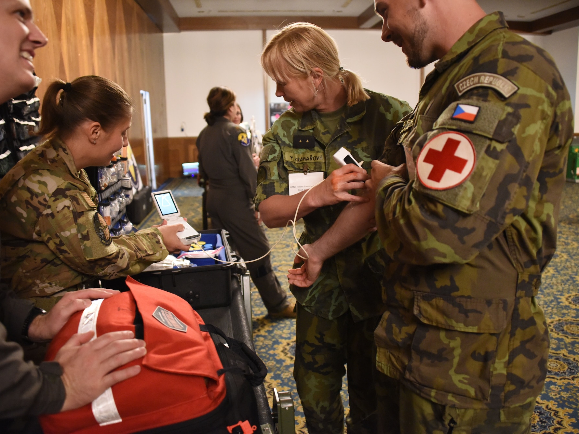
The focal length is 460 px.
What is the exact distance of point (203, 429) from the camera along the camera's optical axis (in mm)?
971

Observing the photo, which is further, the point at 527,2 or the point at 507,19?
the point at 507,19

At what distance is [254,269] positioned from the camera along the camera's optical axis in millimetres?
3254

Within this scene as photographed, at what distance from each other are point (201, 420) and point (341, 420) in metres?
0.91

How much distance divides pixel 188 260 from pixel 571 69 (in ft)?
40.1

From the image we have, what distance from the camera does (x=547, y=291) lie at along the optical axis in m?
3.77

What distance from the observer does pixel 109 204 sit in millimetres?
2843

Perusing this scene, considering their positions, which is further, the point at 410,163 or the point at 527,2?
the point at 527,2

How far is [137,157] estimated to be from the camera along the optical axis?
725 centimetres

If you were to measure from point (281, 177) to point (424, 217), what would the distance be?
0.78m

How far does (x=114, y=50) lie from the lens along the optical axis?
5.88 meters

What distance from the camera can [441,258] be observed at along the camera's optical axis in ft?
2.93

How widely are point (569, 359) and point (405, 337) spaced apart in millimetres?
2200

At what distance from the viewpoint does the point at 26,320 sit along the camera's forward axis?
113 cm

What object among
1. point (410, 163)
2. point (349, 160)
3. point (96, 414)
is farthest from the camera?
point (349, 160)

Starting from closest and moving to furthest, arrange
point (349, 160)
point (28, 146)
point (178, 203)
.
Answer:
point (349, 160) → point (28, 146) → point (178, 203)

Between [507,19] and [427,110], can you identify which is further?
[507,19]

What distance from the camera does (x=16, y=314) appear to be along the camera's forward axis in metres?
1.12

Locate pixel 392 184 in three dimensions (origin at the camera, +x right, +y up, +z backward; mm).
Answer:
(235, 75, -1038)

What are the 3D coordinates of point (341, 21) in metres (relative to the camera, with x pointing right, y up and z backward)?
(1.30, 4.87, -11.36)

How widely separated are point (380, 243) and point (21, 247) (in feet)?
3.59

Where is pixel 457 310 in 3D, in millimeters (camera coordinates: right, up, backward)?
(360, -200, -974)

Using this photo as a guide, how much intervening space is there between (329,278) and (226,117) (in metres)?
2.53
